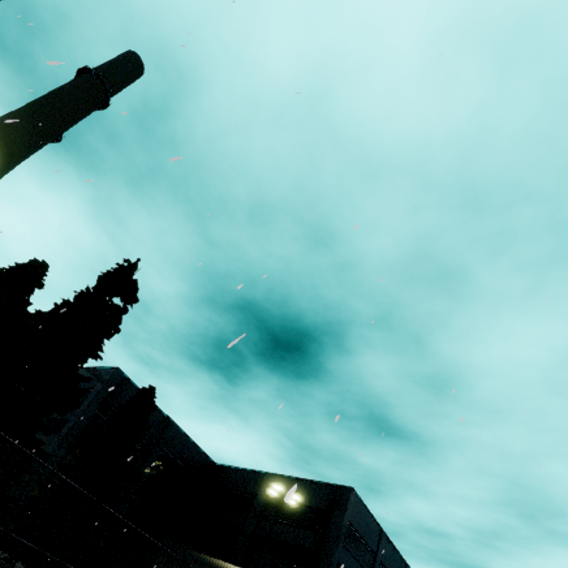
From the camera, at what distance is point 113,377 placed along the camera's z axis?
3440 cm

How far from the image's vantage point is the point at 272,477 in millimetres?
37761

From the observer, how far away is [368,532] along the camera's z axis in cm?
3531

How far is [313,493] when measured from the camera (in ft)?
114

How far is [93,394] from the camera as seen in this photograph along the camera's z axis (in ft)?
108

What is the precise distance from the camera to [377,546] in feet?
119

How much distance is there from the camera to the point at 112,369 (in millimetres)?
34894

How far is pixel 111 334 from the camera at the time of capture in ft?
64.4
